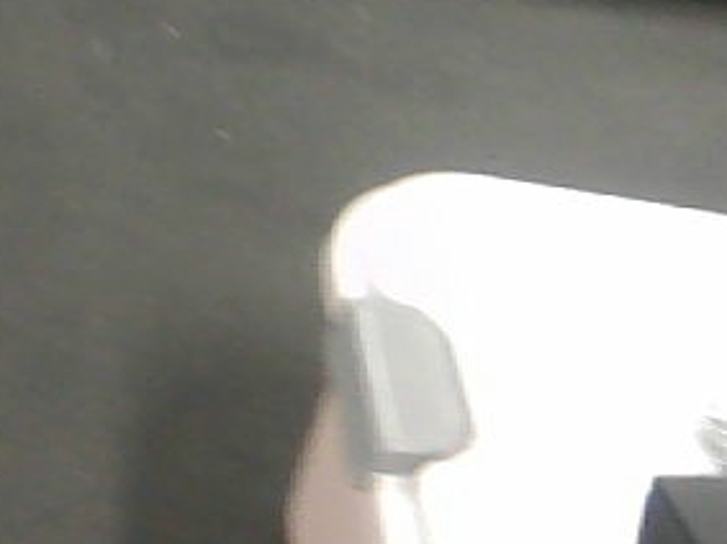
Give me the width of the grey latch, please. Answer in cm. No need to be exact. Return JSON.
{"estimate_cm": 4}

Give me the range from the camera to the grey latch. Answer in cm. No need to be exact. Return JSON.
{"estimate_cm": 36}

